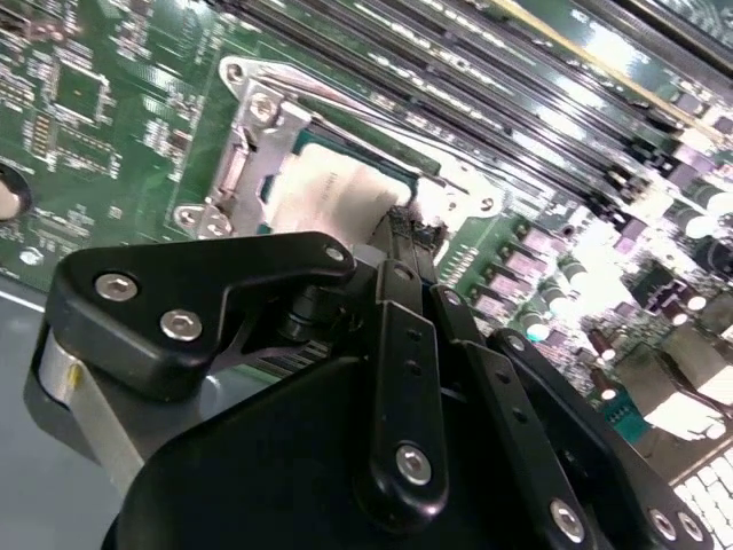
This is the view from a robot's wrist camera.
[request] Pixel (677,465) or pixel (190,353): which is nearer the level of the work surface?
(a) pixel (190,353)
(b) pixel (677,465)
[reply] (b)
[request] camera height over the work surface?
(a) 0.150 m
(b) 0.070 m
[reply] (a)
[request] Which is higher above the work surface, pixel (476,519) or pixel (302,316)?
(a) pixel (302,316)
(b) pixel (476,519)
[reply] (b)
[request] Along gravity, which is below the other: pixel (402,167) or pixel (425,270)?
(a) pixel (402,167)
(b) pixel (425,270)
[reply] (a)
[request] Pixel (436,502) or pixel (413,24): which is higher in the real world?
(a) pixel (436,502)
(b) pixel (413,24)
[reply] (a)
